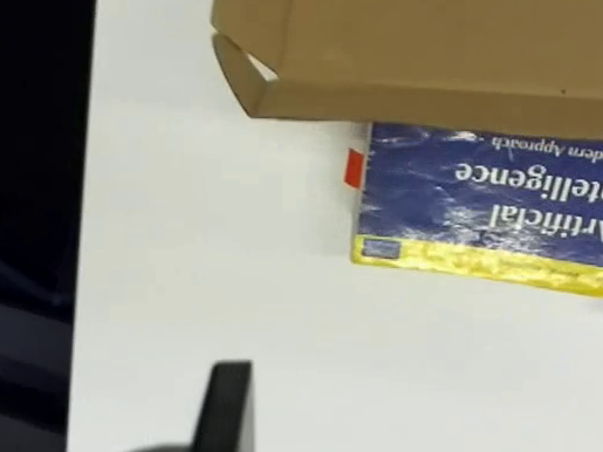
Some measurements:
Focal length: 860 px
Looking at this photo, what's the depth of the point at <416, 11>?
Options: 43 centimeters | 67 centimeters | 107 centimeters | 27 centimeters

43 centimeters

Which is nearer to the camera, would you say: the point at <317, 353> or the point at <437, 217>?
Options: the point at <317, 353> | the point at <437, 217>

the point at <437, 217>

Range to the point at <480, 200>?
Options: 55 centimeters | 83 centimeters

55 centimeters

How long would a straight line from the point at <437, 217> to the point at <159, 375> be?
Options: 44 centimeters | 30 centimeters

30 centimeters

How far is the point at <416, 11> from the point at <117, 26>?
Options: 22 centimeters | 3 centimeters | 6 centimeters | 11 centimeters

22 centimeters

